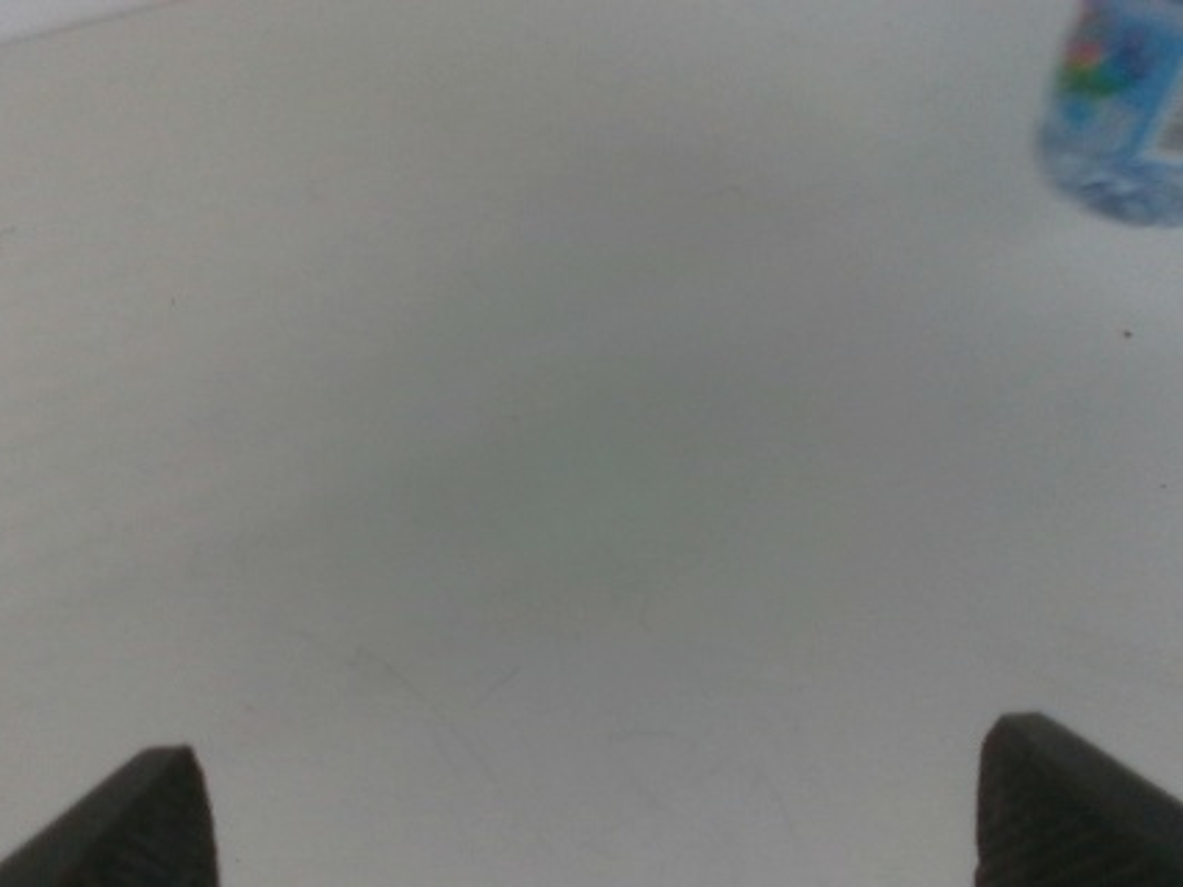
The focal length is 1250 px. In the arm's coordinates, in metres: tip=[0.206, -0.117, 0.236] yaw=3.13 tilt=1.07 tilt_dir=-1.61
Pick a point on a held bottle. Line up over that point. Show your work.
Held bottle: pixel (1167, 101)
Where the gripper would land: below the picture
Offset right in the picture ≈ 0.176 m
Offset up in the picture ≈ 0.263 m
Picture right, in the arm's axes = (cos(yaw), sin(yaw)) = (cos(3.13), sin(3.13)) = (-1.000, 0.012)
Picture up, in the arm's axes = (-sin(yaw), cos(yaw)) = (-0.012, -1.000)
Move = offset right × picture right + offset up × picture up = 0.176 × (-1.000, 0.012) + 0.263 × (-0.012, -1.000) = (-0.179, -0.261) m
Goal = tip + move = (0.206, -0.117) + (-0.179, -0.261) = (0.027, -0.378) m
Length of the move = √((-0.179)² + (-0.261)²) = 0.316 m
Lined up before moving (within 0.02 m)? 0.316 ≥ 0.02, so no
